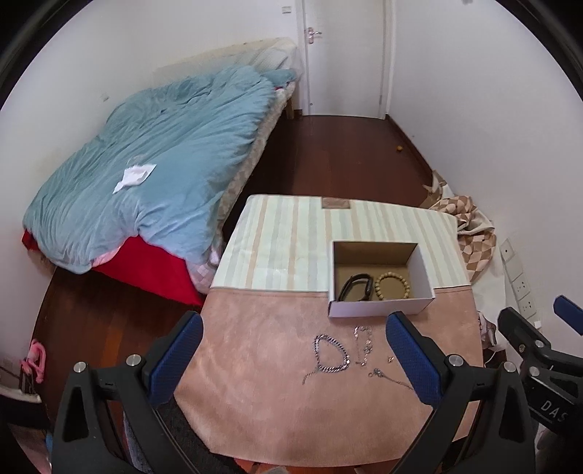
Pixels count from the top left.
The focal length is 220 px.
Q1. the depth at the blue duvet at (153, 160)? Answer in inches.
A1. 19.0

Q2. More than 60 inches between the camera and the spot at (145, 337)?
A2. No.

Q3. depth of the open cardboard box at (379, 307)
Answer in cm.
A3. 34.0

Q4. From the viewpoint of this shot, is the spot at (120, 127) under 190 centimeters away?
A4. Yes.

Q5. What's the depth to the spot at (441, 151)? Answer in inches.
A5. 44.8

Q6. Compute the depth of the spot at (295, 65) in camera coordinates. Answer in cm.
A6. 162.8

